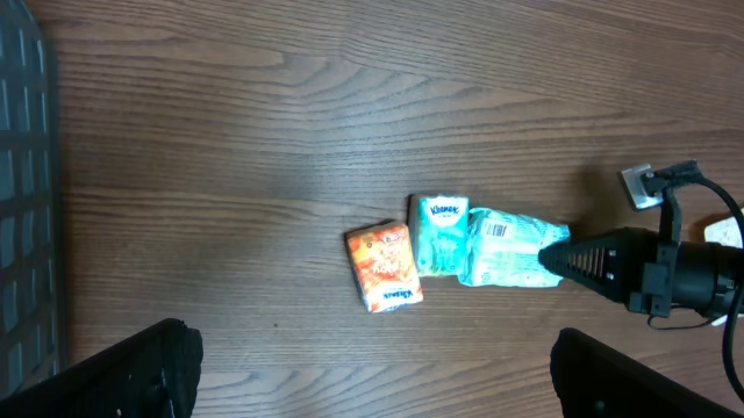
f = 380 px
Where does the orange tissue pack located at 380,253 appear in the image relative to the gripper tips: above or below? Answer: above
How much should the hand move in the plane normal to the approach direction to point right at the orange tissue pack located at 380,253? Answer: right 0.006 m, down 0.106 m
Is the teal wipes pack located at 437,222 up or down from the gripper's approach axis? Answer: down
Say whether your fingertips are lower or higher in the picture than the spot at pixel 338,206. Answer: lower
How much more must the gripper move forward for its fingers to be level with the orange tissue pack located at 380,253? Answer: approximately 0.206 m
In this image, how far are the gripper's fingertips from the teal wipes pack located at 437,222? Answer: approximately 0.250 m
